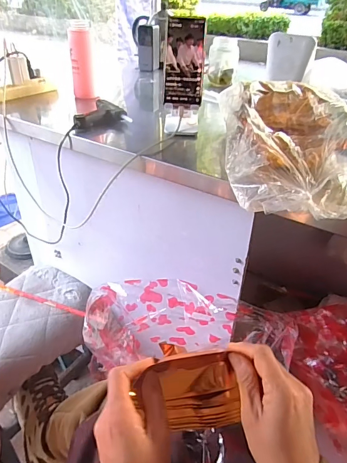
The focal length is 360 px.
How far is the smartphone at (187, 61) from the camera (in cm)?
64.7
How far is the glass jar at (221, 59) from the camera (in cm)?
96.6
